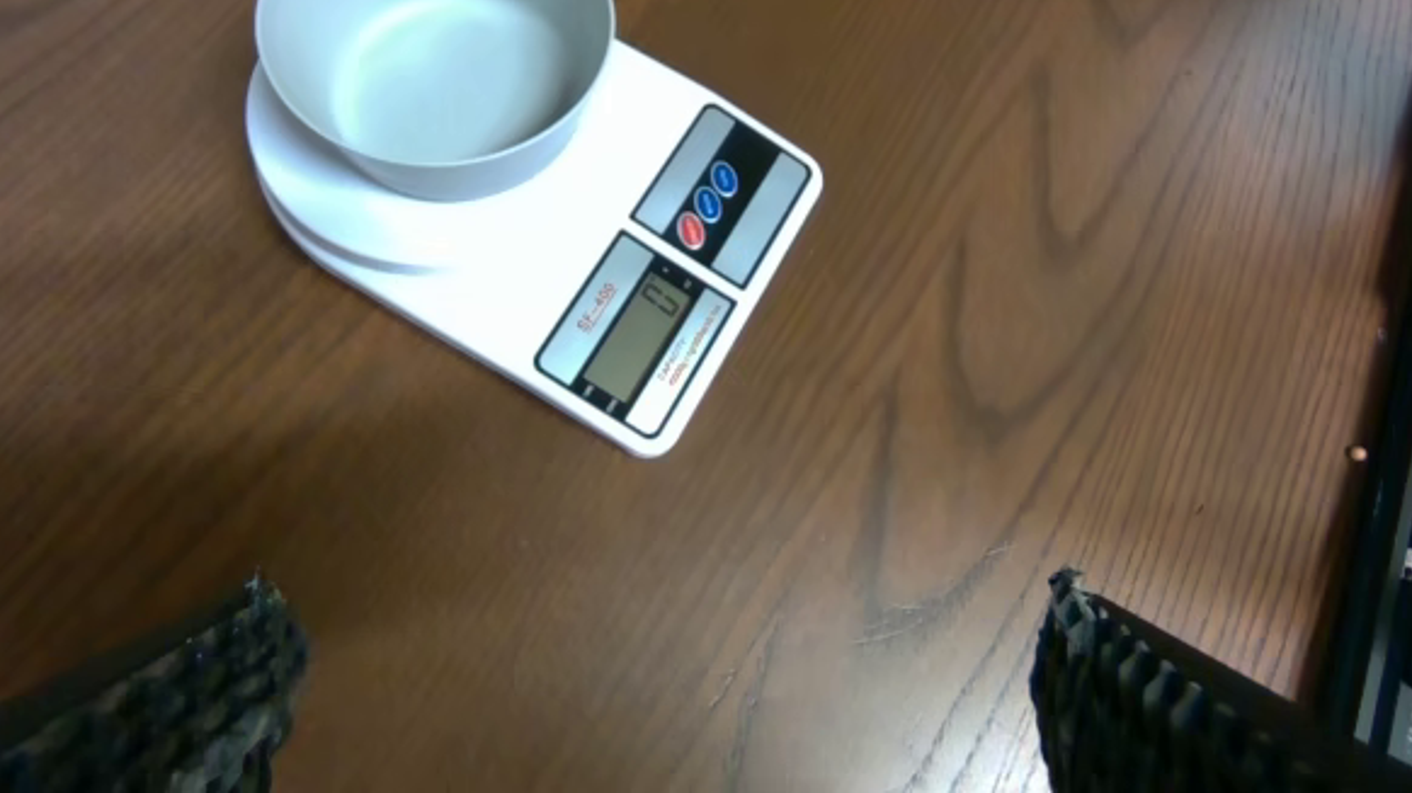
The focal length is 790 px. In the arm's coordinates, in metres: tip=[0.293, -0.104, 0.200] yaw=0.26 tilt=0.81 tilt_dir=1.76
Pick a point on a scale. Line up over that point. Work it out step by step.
Scale: pixel (585, 275)
Going straight down, the gripper lands at: (623, 642)
Error right in the image ~ -0.021 m
Error up in the image ~ 0.137 m
Image right, in the arm's axes = (cos(yaw), sin(yaw)) = (cos(0.26), sin(0.26)) = (0.966, 0.257)
Image up, in the arm's axes = (-sin(yaw), cos(yaw)) = (-0.257, 0.966)
Move = error right * image right + error up * image up = -0.021 * (0.966, 0.257) + 0.137 * (-0.257, 0.966) = (-0.055, 0.127) m
New position = tip + move = (0.293, -0.104) + (-0.055, 0.127) = (0.238, 0.023) m
Length of the move = sqrt((-0.055)**2 + 0.127**2) = 0.138 m
Lined up before the move (within 0.02 m)? 0.138 >= 0.02, so no
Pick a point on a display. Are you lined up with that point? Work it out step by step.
Display: pixel (634, 343)
Going straight down, the gripper lands at: (623, 642)
Error right in the image ~ -0.001 m
Error up in the image ~ 0.111 m
Image right, in the arm's axes = (cos(yaw), sin(yaw)) = (cos(0.26), sin(0.26)) = (0.966, 0.257)
Image up, in the arm's axes = (-sin(yaw), cos(yaw)) = (-0.257, 0.966)
Move = error right * image right + error up * image up = -0.001 * (0.966, 0.257) + 0.111 * (-0.257, 0.966) = (-0.029, 0.107) m
New position = tip + move = (0.293, -0.104) + (-0.029, 0.107) = (0.264, 0.003) m
Length of the move = sqrt((-0.029)**2 + 0.107**2) = 0.111 m
Lined up (within 0.02 m)? 0.111 >= 0.02, so no
